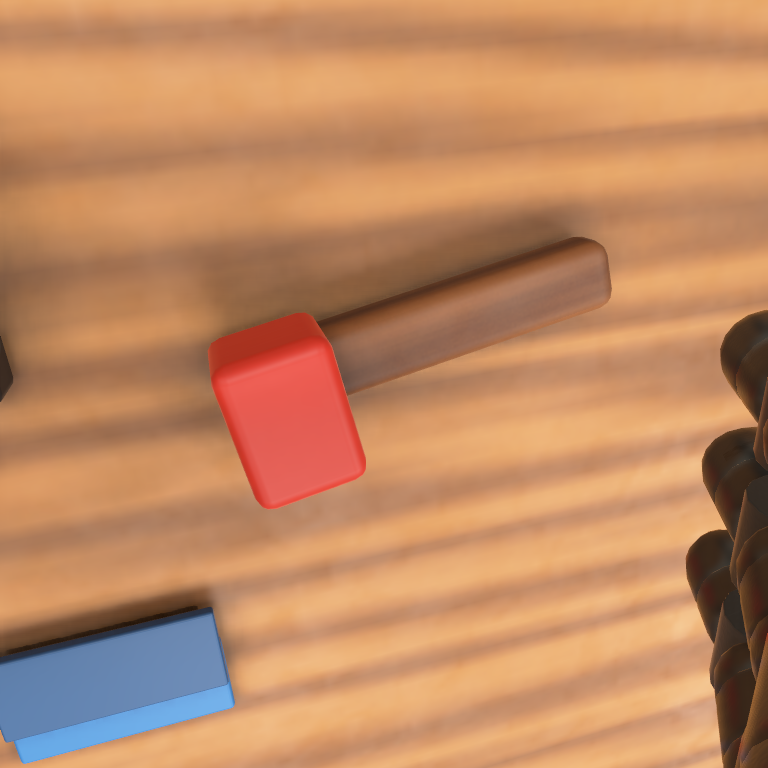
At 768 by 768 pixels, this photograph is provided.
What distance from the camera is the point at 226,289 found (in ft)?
1.234

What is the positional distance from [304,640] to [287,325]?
237 mm

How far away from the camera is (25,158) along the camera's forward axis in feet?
1.089

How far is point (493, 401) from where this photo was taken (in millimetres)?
442

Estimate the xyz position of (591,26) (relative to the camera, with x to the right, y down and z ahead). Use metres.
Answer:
(0.110, -0.190, 0.379)

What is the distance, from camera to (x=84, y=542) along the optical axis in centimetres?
40.4

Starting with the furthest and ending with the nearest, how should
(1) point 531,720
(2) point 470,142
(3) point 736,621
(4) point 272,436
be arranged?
(1) point 531,720 → (2) point 470,142 → (4) point 272,436 → (3) point 736,621

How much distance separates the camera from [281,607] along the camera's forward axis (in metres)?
0.453

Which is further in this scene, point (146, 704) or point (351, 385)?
point (146, 704)

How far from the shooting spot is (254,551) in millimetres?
434

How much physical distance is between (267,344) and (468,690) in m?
0.335

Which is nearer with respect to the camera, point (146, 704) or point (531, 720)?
point (146, 704)

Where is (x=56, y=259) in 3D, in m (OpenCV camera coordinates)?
(-0.161, -0.061, 0.350)

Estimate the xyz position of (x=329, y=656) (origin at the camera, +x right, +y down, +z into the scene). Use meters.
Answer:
(-0.036, 0.182, 0.476)

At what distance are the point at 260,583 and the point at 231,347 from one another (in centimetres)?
18.4

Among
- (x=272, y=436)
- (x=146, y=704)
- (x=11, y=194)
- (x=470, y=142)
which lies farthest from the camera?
(x=146, y=704)

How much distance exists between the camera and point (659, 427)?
482mm

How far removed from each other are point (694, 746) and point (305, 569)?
40.3 cm

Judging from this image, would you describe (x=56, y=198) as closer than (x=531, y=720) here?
Yes

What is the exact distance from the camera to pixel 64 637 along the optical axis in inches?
16.57

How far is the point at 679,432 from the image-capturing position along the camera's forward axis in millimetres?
488

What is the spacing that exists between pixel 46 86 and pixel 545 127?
0.823ft

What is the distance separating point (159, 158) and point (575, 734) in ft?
1.691
